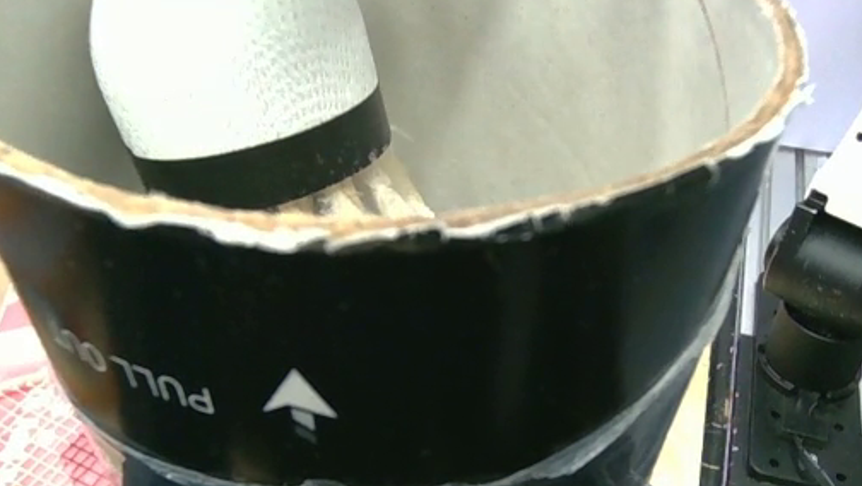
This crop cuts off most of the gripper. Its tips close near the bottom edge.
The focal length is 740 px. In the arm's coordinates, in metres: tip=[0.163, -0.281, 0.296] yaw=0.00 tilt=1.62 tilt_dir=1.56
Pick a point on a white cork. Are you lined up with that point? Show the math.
White cork: pixel (228, 47)
Where the gripper would land if lowered straight down: (420, 468)
Gap right in the picture ≈ -0.014 m
Gap up in the picture ≈ -0.007 m (measured in the arm's xy plane; from this camera angle, the point appears above the landing spot)
Picture right, in the arm's axes = (cos(yaw), sin(yaw)) = (cos(0.00), sin(0.00)) = (1.000, 0.000)
Picture up, in the arm's axes = (-sin(yaw), cos(yaw)) = (0.000, 1.000)
Move = gap right × picture right + gap up × picture up = -0.014 × (1.000, 0.000) + (-0.007) × (0.000, 1.000) = (-0.014, -0.007) m
Target = tip + move = (0.163, -0.281) + (-0.014, -0.007) = (0.149, -0.288) m
Distance to move = √((-0.014)² + (-0.007)²) = 0.016 m
Lined up (within 0.02 m)? 0.016 < 0.02, so yes
